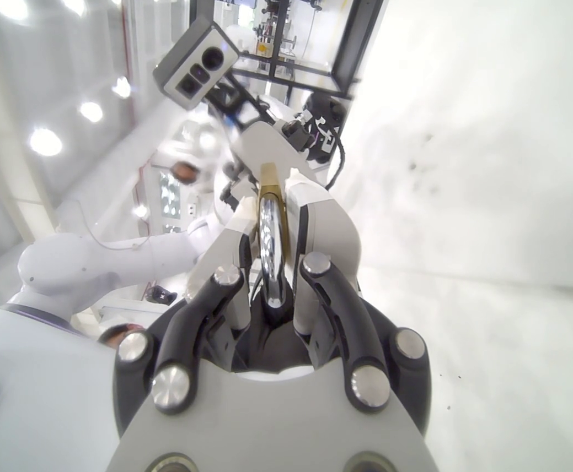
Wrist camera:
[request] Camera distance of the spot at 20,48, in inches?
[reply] 94.7
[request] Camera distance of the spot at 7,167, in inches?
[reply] 109.0
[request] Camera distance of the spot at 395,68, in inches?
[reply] 13.3
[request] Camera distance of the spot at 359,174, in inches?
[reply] 16.3
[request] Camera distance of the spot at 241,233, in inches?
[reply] 4.0
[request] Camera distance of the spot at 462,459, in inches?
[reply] 7.4
